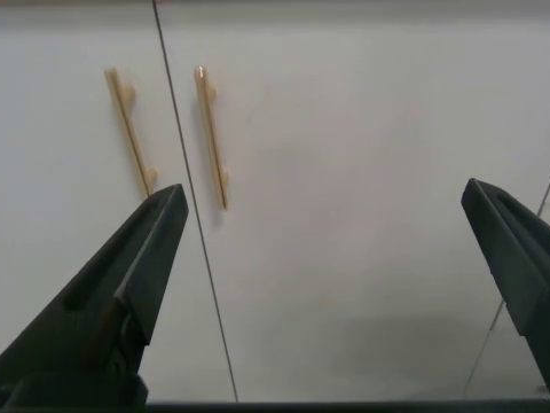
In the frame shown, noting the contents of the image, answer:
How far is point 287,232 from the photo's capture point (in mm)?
447

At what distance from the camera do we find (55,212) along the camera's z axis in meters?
0.465

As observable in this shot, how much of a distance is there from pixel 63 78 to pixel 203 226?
0.676 feet

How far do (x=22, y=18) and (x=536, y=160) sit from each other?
19.62 inches

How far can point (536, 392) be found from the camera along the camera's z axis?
62.3cm

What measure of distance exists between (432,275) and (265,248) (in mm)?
221

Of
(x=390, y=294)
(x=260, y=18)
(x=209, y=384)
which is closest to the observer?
(x=260, y=18)

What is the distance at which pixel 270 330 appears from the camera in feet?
1.856

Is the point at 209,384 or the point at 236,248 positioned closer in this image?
the point at 236,248

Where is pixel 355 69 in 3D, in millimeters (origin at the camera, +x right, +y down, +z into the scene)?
(73, -122, 326)

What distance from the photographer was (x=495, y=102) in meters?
0.331

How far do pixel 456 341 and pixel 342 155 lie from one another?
1.227 feet

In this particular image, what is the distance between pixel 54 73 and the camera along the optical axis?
35.6 cm

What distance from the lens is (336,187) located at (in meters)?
0.403

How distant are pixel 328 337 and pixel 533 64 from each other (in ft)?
1.449

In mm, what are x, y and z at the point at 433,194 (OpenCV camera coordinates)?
(175, -13, 396)

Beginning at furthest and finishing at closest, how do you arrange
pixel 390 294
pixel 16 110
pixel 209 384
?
pixel 209 384 > pixel 390 294 > pixel 16 110

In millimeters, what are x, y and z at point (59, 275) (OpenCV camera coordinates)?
(-301, 97, 534)

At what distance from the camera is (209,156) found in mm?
379

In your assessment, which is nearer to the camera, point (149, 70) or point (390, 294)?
point (149, 70)

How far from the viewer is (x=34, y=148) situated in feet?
1.352

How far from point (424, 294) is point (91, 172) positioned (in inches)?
17.39

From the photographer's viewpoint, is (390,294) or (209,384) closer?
(390,294)
